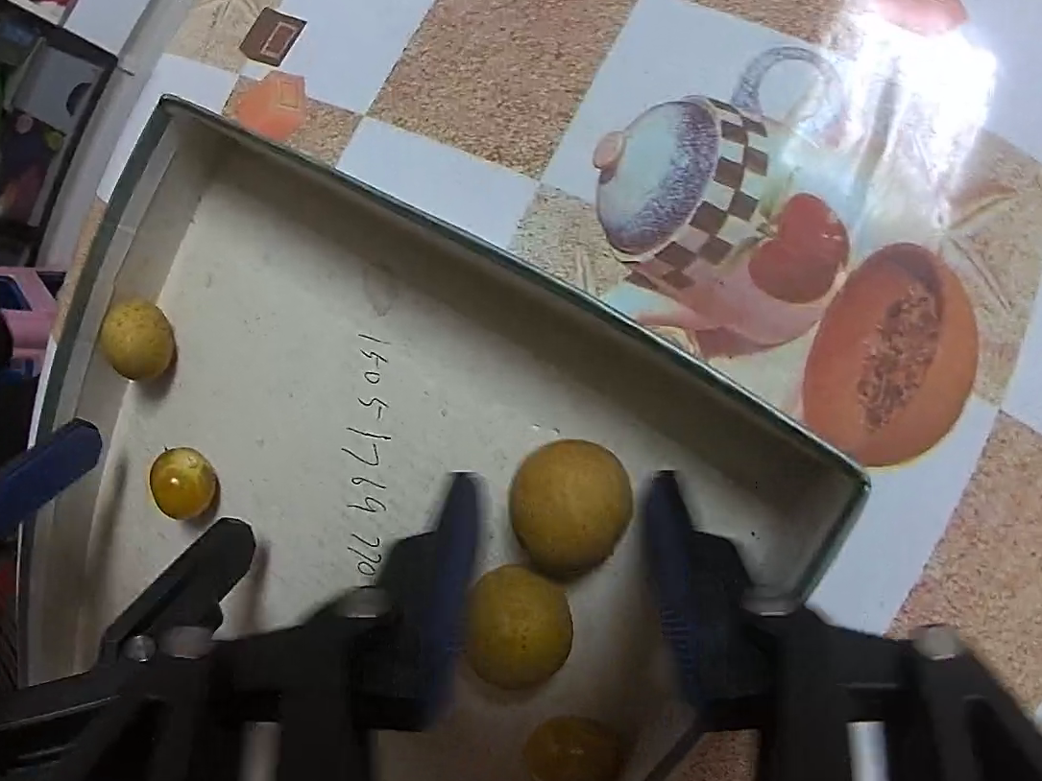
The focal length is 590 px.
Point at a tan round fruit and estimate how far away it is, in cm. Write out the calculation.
Location: (572, 499)
Opposite edges: (542, 446), (600, 562)
Span in pixels = √((600 − 542)² + (562 − 446)²) = 130 px
Real span ≈ 2.6 cm
Distance from the camera = focal length × real span ÷ span in pixels = 590 × 2.6 ÷ 130 = 11.8 cm
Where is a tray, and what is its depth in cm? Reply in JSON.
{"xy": [327, 313], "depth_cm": 15.2}
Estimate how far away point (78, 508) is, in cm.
16.9
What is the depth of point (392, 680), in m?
0.065
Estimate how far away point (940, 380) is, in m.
0.117
